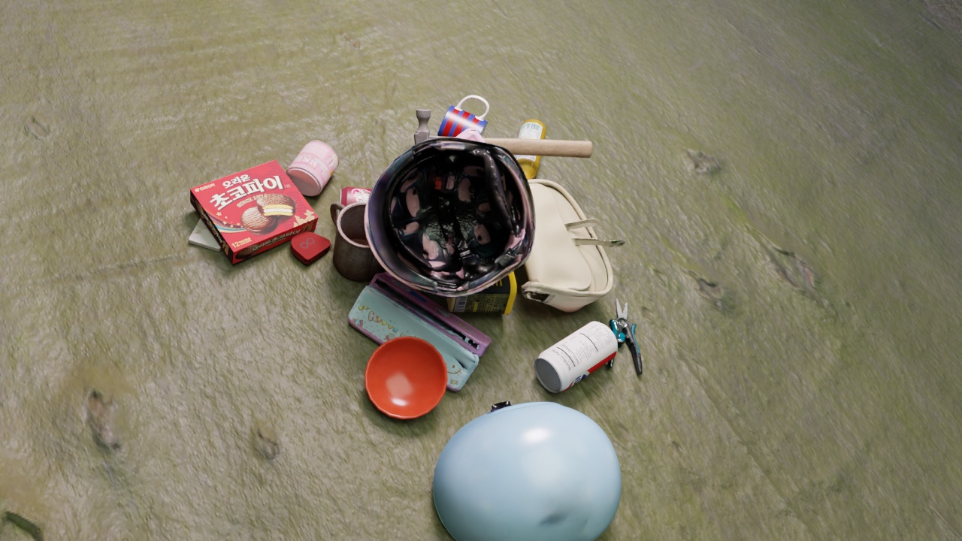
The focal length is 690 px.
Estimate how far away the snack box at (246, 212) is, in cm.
112.7
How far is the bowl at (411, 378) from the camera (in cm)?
103.0
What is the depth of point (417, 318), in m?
1.050
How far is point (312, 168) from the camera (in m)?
1.161
